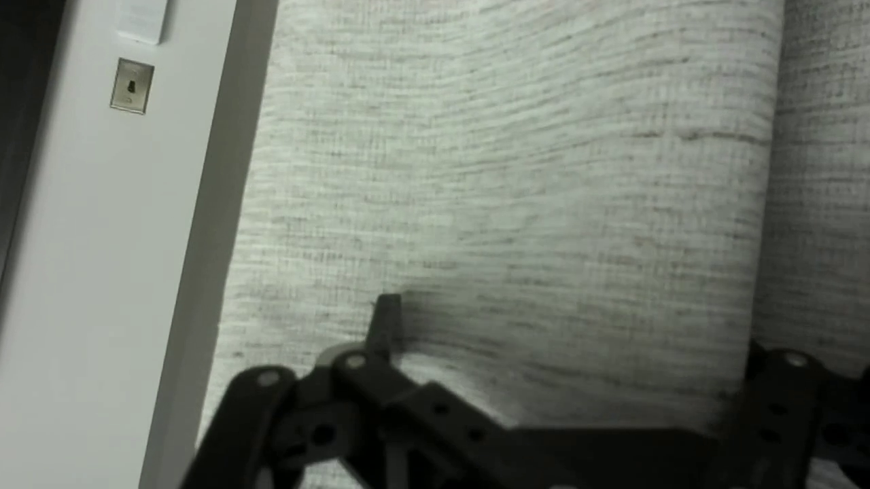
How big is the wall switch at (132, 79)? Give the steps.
Actual size ≈ 11.3 cm
Edge pixels: (127, 111), (136, 61)
Size in the image = √((136 − 127)² + (111 − 61)²) = 51 px
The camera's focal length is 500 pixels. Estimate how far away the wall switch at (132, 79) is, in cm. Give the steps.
Depth = focal length × actual size ÷ size in the image = 500 × 11.3 ÷ 51 = 110.8 cm
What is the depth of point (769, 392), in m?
0.096
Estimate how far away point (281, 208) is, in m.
0.172
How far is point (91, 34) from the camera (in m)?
1.085
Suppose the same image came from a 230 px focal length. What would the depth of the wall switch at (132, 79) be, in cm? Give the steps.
Depth = focal length × actual size ÷ size in the image = 230 × 11.3 ÷ 51 = 51.0 cm
